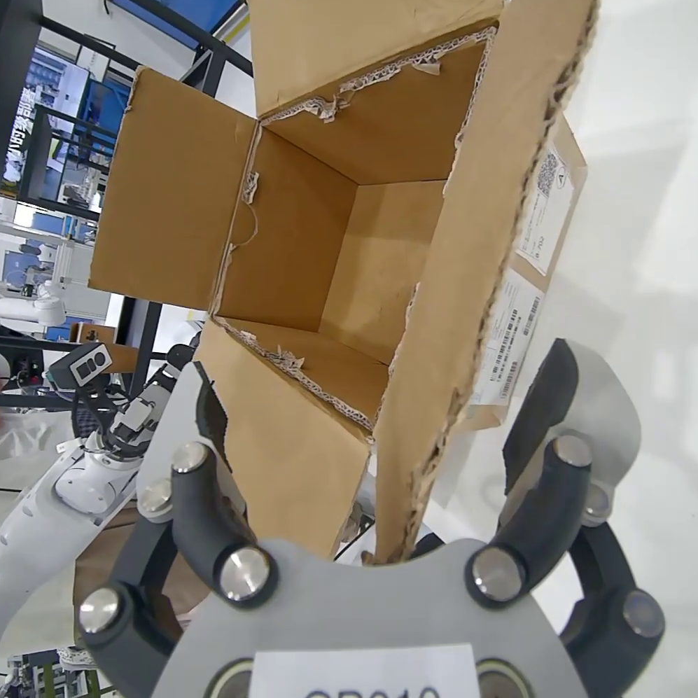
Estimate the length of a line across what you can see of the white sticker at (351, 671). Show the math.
Physical size: about 3.4 cm
Edge pixels: (253, 671), (475, 671)
Size in pixels = 475 - 253 = 222 px
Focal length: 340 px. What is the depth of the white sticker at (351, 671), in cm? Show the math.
Depth = focal length * physical size / size in pixels = 340 * 3.4 / 222 = 5.2 cm
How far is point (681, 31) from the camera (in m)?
0.233
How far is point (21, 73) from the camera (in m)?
0.654
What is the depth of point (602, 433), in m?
0.078
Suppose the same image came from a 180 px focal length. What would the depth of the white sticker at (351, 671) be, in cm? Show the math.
Depth = focal length * physical size / size in pixels = 180 * 3.4 / 222 = 2.8 cm
